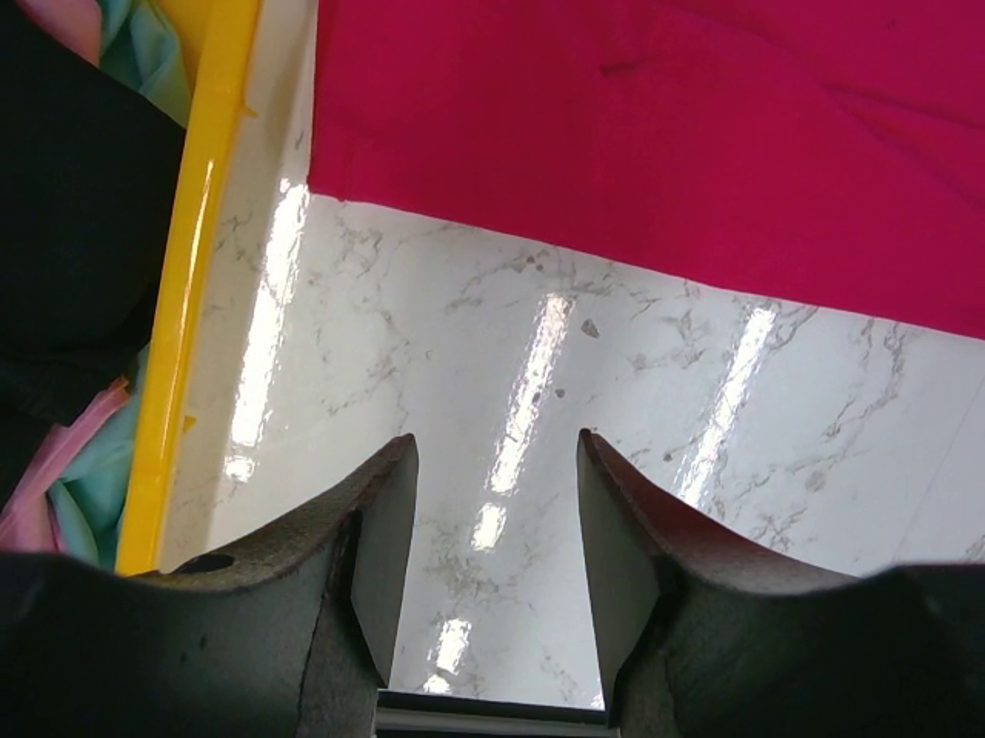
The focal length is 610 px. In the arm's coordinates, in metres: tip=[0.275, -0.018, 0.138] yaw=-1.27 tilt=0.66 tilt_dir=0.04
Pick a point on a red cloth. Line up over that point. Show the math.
Red cloth: at (767, 146)
Where the gripper would land: (442, 343)
Gap right in the picture ≈ 0.149 m
Gap up in the picture ≈ 0.087 m
Picture right, in the arm's axes = (cos(yaw), sin(yaw)) = (cos(-1.27), sin(-1.27)) = (0.296, -0.955)
Picture up, in the arm's axes = (-sin(yaw), cos(yaw)) = (0.955, 0.296)
Move = gap right · picture right + gap up · picture up = 0.149 · (0.296, -0.955) + 0.087 · (0.955, 0.296) = (0.127, -0.117) m
Target = tip + move = (0.275, -0.018) + (0.127, -0.117) = (0.402, -0.135) m
Length of the move = √(0.127² + (-0.117)²) = 0.173 m
Lined up to begin with (within 0.02 m)? 0.173 ≥ 0.02, so no
